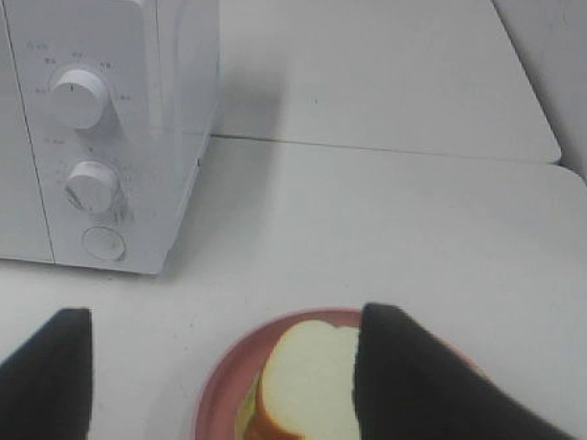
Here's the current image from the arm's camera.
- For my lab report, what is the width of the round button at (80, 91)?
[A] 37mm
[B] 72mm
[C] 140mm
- [A]
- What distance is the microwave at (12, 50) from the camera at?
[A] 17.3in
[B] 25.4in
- [A]
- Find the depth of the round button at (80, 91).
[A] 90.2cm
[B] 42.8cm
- [B]
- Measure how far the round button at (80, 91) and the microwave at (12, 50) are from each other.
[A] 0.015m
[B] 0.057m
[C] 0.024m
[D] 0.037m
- [B]
